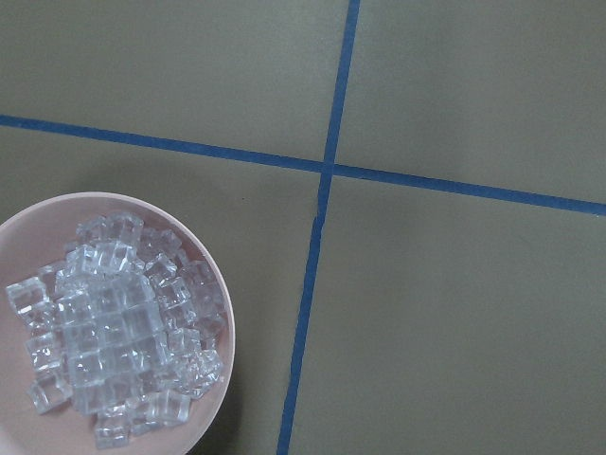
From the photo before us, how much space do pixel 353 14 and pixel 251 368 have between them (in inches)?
13.22

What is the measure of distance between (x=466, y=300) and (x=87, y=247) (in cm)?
31.7

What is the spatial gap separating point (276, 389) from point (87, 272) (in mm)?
185

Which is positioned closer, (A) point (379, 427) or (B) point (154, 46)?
(A) point (379, 427)

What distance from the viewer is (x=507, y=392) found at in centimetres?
38.1

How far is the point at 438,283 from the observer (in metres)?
0.388

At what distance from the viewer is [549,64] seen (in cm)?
39.8

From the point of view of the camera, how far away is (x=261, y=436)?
384mm

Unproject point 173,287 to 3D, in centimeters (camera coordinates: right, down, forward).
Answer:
(-10.2, 4.8, 34.4)

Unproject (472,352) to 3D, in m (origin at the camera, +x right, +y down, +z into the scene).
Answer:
(0.147, 0.110, 0.384)

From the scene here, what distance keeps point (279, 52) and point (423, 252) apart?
22.6 centimetres

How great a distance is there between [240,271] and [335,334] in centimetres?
10.2

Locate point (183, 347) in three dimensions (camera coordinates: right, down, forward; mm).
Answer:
(-94, 94, 339)

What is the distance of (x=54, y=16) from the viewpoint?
1.364ft

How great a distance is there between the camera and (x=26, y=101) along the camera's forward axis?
0.411 meters

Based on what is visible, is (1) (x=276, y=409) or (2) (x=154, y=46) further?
(2) (x=154, y=46)

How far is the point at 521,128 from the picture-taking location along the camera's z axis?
39.5 cm

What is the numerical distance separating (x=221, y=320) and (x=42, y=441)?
16.1 centimetres

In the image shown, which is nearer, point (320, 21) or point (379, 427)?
point (379, 427)

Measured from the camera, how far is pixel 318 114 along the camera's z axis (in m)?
0.402

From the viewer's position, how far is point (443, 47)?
1.319 feet
